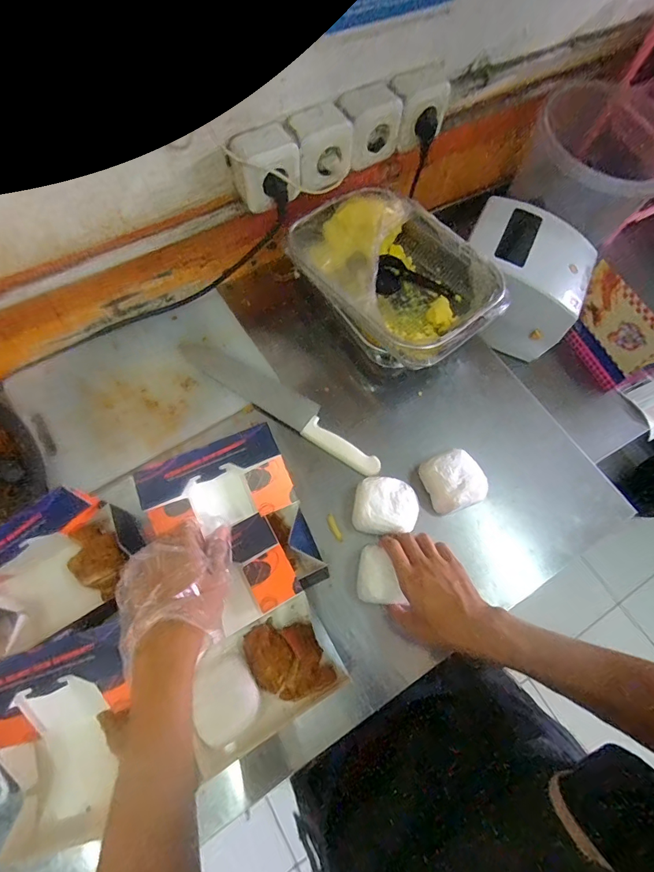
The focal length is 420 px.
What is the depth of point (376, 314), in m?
0.590
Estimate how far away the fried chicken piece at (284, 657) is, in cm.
50.0
